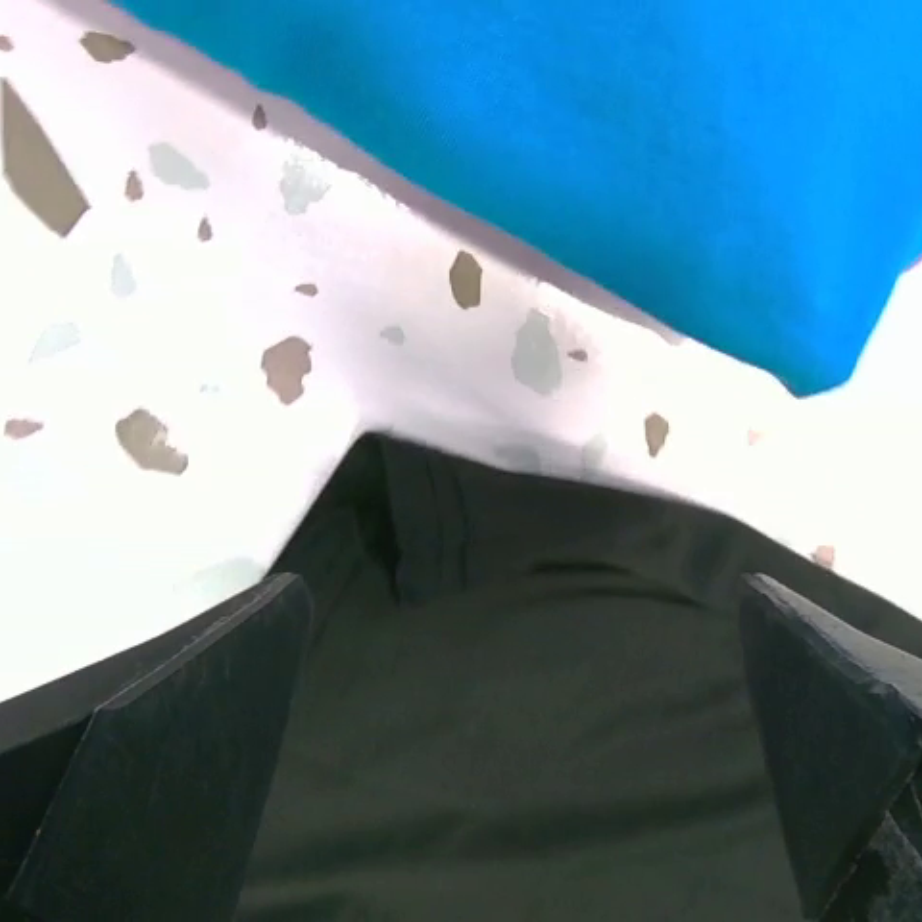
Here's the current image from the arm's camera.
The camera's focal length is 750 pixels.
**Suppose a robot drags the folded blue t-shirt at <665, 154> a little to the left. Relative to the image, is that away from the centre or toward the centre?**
Toward the centre.

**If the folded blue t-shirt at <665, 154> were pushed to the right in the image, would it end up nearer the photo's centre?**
No.

